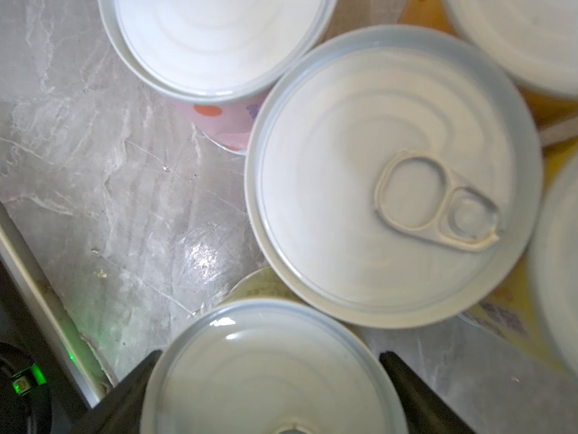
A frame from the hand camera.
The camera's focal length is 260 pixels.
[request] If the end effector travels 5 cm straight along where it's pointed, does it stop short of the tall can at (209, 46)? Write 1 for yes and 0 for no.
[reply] 0
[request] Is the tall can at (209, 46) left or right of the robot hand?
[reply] Relative to my fingers, the tall can at (209, 46) is on my left.
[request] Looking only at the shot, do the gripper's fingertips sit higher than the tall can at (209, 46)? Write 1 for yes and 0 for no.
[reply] 0.
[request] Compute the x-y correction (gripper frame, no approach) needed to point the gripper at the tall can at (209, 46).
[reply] In the gripper's frame, pointing the fingers straight at the tall can at (209, 46) calls for a shift of 1.8 cm to the left and 9.7 cm up.
